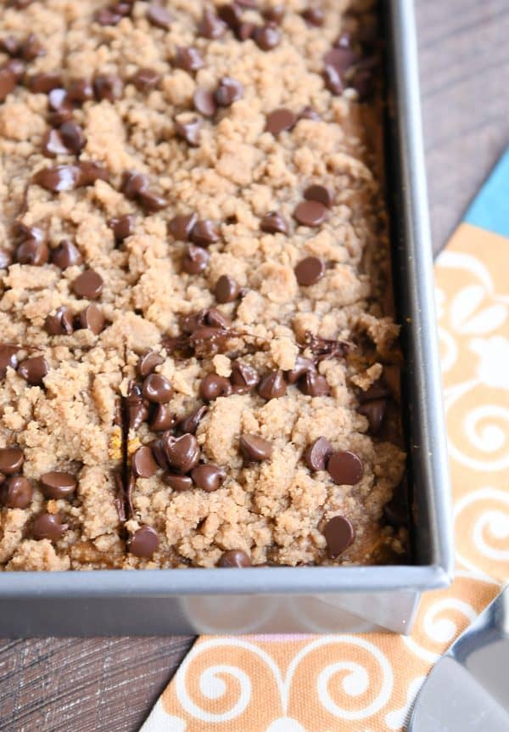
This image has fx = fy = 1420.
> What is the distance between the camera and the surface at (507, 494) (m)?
0.410 m
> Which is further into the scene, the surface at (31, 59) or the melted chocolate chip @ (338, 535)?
The surface at (31, 59)
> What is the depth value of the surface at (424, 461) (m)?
0.366 m
